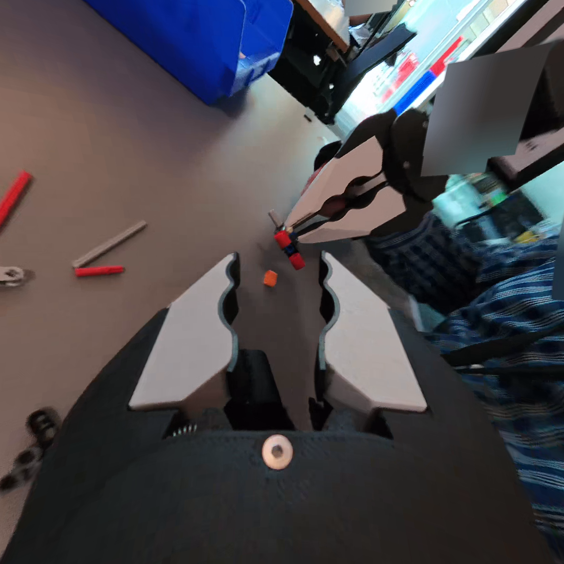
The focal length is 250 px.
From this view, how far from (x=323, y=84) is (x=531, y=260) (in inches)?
69.17

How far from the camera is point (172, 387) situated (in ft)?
0.21

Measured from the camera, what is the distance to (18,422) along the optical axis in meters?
0.11

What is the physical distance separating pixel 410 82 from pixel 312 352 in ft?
17.66

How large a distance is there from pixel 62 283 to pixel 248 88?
40.1 centimetres

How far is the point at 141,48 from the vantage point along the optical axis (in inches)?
10.65

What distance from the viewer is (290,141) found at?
391mm

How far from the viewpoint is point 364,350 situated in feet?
0.25

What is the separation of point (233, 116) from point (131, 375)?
0.35 m

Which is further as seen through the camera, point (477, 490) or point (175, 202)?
point (175, 202)

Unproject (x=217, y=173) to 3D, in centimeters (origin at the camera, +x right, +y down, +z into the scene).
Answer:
(-6.8, -11.3, 25.5)

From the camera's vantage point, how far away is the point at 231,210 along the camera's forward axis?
24.3cm

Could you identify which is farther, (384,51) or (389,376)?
(384,51)

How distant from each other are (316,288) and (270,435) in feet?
0.71

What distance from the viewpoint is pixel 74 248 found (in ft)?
0.49

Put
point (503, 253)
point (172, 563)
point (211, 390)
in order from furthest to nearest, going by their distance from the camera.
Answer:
point (503, 253)
point (211, 390)
point (172, 563)

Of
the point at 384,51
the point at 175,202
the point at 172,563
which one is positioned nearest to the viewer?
the point at 172,563

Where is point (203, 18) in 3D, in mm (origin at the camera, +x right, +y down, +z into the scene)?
(-76, -252, 235)

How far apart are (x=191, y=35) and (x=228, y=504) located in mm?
363

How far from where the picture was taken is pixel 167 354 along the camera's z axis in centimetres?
7.4

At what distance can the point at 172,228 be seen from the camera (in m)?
0.20

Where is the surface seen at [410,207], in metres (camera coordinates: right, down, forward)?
(0.105, -0.060, 0.203)

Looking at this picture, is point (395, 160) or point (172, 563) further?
point (395, 160)
